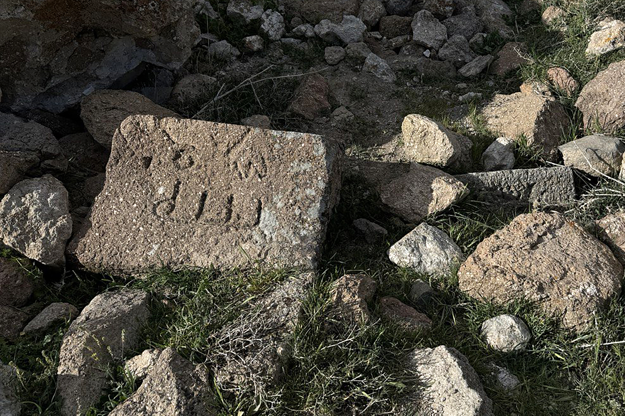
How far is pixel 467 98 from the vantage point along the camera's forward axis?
462cm

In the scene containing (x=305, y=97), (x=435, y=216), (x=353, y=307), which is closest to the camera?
(x=353, y=307)

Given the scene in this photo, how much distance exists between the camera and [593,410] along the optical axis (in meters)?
2.71

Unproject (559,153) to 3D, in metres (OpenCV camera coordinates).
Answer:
(1.84, -0.40, 4.02)

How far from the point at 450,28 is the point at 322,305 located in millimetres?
3631

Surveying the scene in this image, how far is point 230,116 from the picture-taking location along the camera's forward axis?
4414mm

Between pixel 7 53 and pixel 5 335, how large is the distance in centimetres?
203

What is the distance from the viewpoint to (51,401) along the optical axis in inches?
104

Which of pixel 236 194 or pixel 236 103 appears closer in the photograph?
pixel 236 194

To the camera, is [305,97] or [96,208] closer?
[96,208]

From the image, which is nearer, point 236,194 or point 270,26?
point 236,194

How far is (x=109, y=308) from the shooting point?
2947mm

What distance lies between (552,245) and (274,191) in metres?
1.65

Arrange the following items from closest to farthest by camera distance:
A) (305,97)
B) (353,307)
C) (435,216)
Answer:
(353,307) → (435,216) → (305,97)

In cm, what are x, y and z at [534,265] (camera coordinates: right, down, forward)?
(126, 33, 306)

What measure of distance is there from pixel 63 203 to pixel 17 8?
1359 millimetres

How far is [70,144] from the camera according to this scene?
3.97 metres

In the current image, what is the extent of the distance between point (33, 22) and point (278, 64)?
2.08 metres

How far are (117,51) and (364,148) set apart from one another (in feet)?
6.75

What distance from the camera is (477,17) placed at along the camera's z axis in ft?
18.0

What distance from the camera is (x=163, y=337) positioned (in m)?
2.88

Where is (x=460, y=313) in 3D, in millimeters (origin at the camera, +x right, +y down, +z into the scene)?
(857, 613, 3125)

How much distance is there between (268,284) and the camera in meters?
3.02
